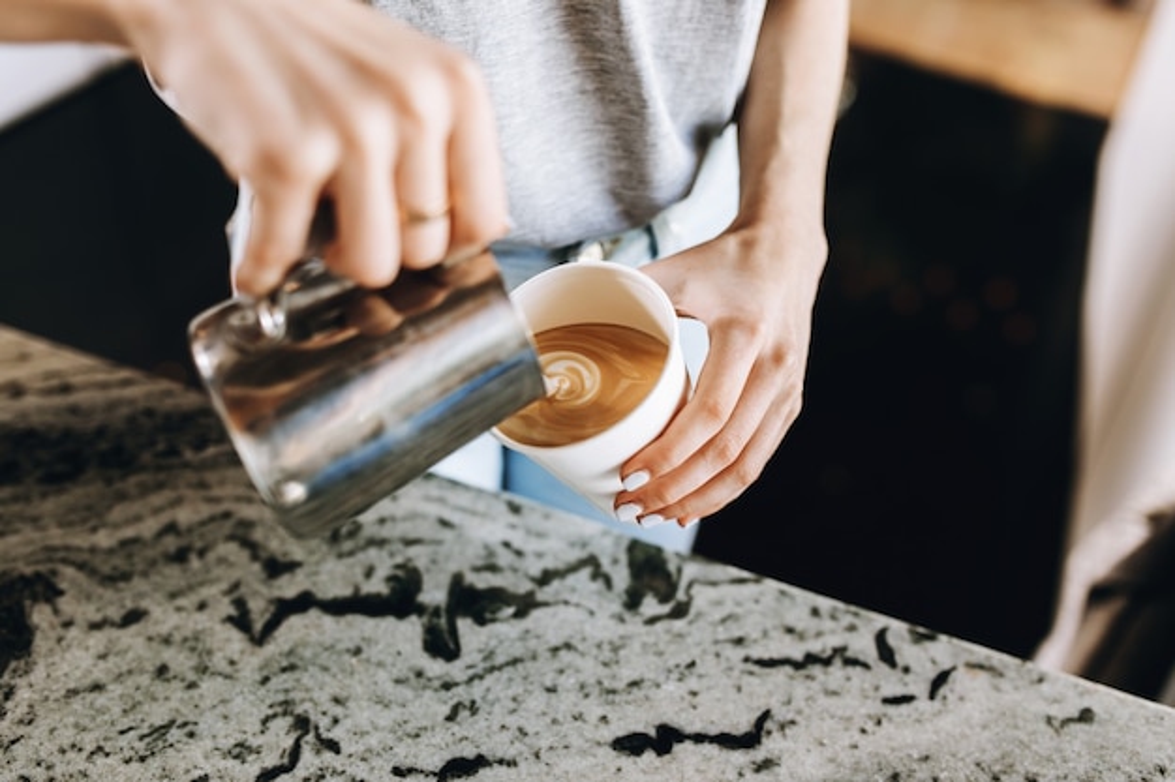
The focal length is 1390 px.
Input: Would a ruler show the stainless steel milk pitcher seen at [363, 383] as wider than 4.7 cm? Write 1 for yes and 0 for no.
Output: 1
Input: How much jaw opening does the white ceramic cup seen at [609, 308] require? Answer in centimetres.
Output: around 9.3 cm
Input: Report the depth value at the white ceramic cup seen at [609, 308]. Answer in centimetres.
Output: around 53.4 cm
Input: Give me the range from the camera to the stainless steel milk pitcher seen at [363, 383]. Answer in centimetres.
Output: around 42.2 cm
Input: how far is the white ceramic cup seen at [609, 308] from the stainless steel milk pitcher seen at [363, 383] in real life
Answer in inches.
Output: around 5.5 in
